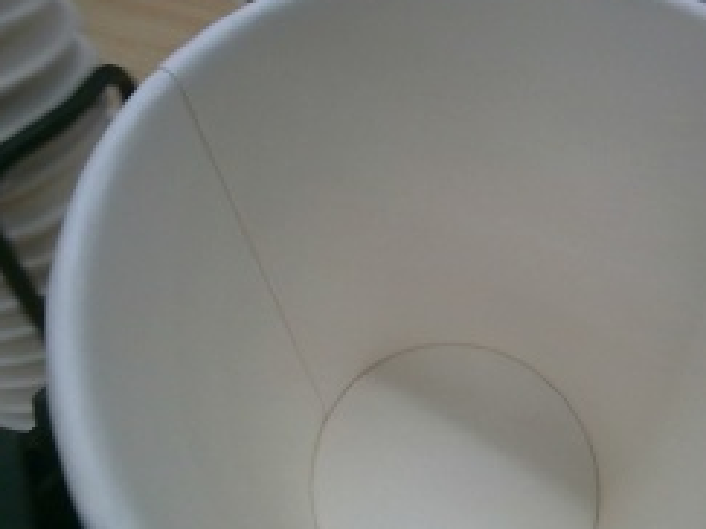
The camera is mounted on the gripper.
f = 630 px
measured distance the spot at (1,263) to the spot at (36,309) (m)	0.02
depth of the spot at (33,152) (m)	0.18
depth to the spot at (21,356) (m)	0.21
